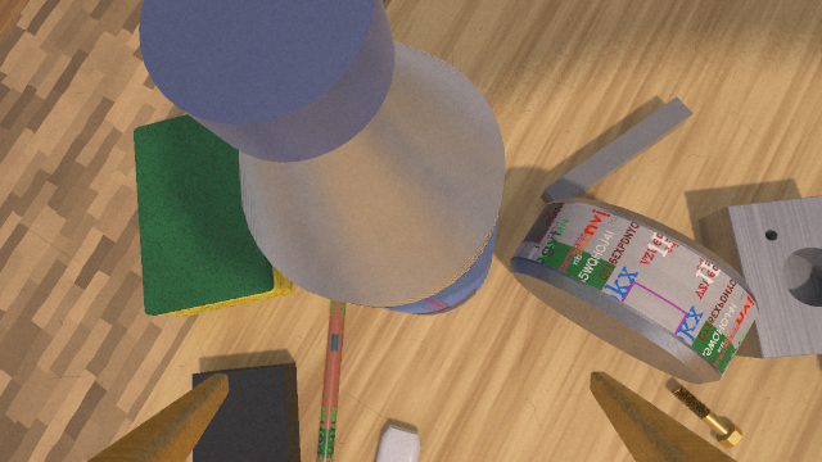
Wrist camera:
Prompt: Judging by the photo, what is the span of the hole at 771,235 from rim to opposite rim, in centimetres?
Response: 0.5 centimetres.

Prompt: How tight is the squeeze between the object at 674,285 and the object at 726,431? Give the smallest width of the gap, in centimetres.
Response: 1.8 centimetres.

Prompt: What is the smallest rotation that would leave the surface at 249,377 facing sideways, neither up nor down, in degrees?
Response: 90°.

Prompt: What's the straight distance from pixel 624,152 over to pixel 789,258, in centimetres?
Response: 8.4 centimetres.

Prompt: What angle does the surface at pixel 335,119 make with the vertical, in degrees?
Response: 0°.

